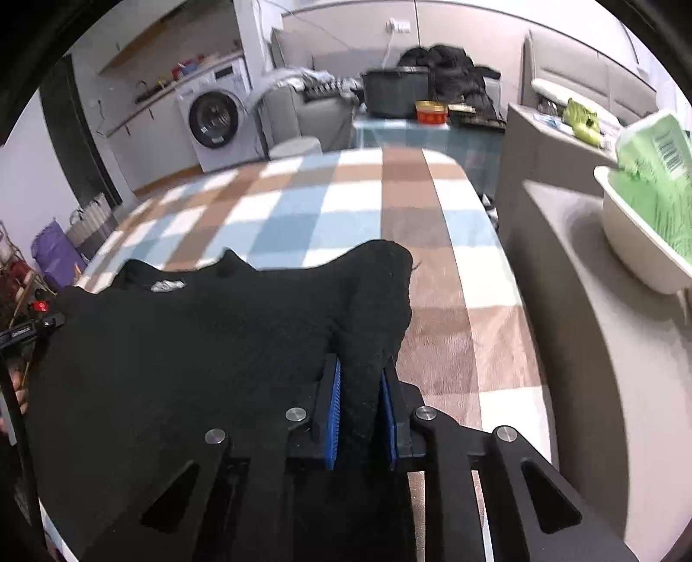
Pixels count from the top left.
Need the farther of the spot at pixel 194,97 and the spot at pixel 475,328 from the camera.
spot at pixel 194,97
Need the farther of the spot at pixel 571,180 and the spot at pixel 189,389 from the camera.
spot at pixel 571,180
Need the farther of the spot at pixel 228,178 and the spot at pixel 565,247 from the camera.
spot at pixel 228,178
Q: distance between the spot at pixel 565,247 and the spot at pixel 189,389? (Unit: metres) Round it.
0.28
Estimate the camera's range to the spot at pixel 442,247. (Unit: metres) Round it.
0.24
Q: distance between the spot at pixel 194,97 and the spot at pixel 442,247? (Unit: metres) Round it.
2.53
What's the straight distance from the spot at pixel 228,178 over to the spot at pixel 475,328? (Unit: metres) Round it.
0.50
